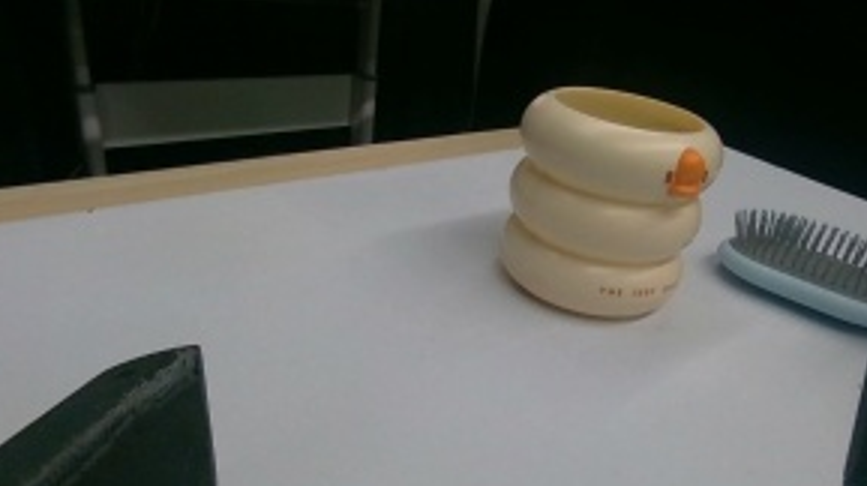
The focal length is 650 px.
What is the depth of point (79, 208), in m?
0.37
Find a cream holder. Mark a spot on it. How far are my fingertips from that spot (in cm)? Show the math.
Where the fingertips would meet: at (526, 370), depth ≈ 11.4 cm
Cream holder: at (613, 172), depth ≈ 29.9 cm
Forward = object depth - fingertip depth = 29.9 - 11.4 = 18.5 cm
Right of the fingertips ≈ 5.6 cm
Down from the fingertips ≈ -7.8 cm
Total distance = sqrt(forward^2 + right^2 + down^2) = sqrt(18.5^2 + 5.6^2 + (-7.8)^2) = 20.8 cm
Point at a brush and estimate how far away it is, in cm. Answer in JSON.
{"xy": [808, 259], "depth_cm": 40.9}
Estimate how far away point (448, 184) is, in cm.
48.1
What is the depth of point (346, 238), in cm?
38.3
